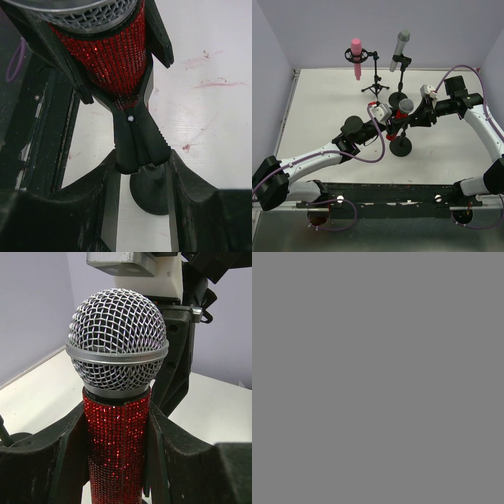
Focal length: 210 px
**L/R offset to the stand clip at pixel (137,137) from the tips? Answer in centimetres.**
0.3 cm to the left.

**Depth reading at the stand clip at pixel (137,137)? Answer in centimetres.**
12.2 cm.

